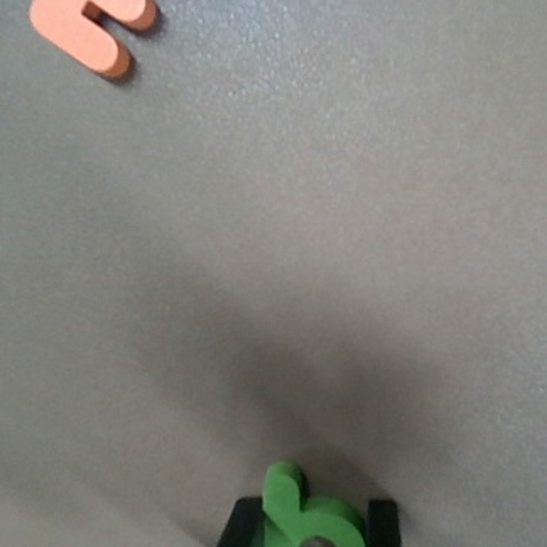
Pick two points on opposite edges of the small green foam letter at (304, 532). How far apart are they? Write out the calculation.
Real size: about 2.2 cm
Endpoints: (266, 534), (362, 531)
Size in the image = sqrt((362 - 266)^2 + (534 - 531)^2) = 96 px
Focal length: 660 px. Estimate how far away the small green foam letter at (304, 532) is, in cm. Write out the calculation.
Distance from the camera = focal length * real size / size in the image = 660 * 2.2 / 96 = 15.1 cm
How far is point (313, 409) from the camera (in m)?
0.15
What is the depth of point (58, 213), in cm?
14.4
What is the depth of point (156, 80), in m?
0.14
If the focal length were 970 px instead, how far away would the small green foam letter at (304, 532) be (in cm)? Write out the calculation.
Distance from the camera = focal length * real size / size in the image = 970 * 2.2 / 96 = 22.2 cm
